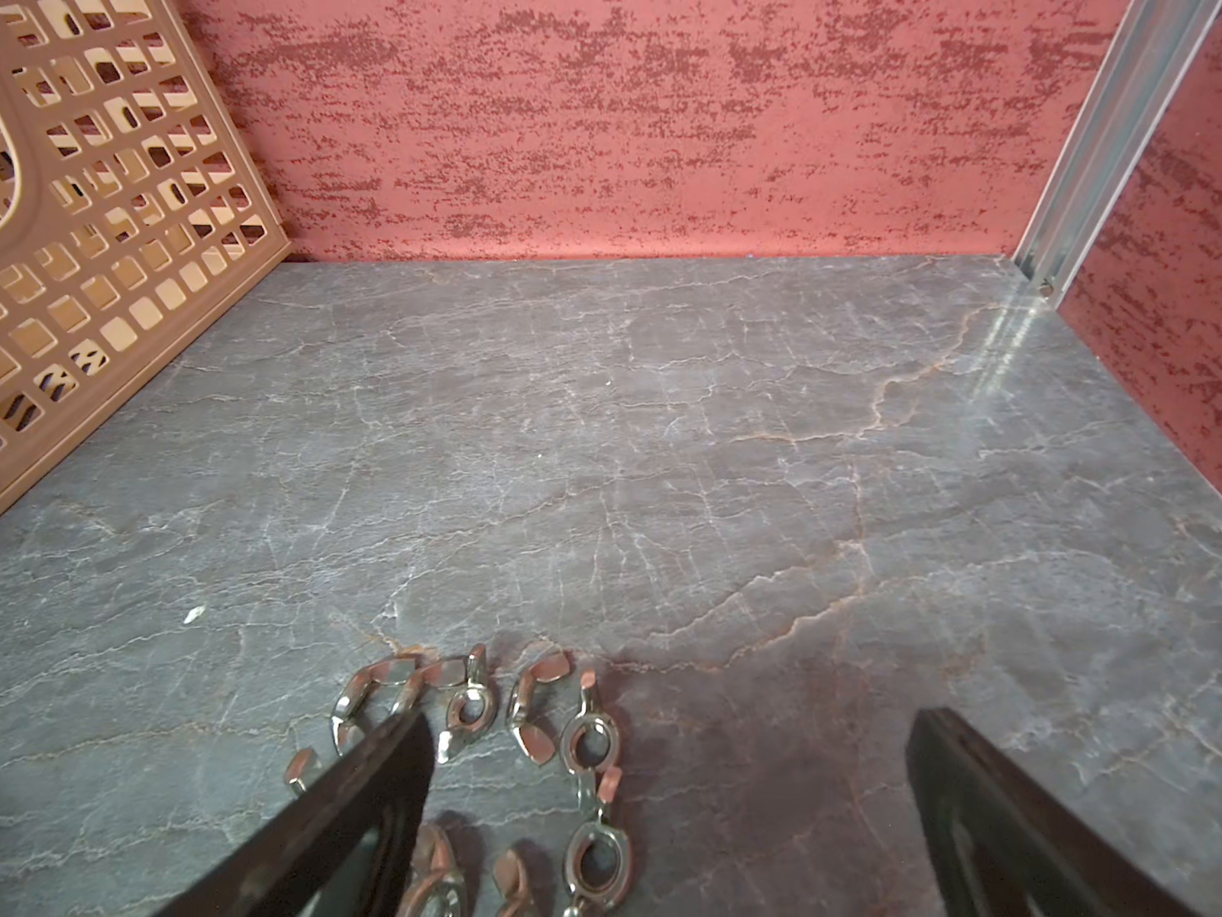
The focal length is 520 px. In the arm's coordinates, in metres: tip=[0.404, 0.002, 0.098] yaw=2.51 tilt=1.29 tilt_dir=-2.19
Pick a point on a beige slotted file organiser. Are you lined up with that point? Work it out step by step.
Beige slotted file organiser: pixel (108, 224)
Spot straight below the gripper: (675, 856)
Offset right in the image ≈ -0.315 m
Offset up in the image ≈ 0.255 m
Image right, in the arm's axes = (cos(yaw), sin(yaw)) = (cos(2.51), sin(2.51)) = (-0.807, 0.590)
Image up, in the arm's axes = (-sin(yaw), cos(yaw)) = (-0.590, -0.807)
Move = offset right × image right + offset up × image up = -0.315 × (-0.807, 0.590) + 0.255 × (-0.590, -0.807) = (0.104, -0.392) m
New position = tip + move = (0.404, 0.002) + (0.104, -0.392) = (0.508, -0.390) m
Distance to move = √(0.104² + (-0.392)²) = 0.406 m
Lined up (within 0.02 m)? 0.406 ≥ 0.02, so no
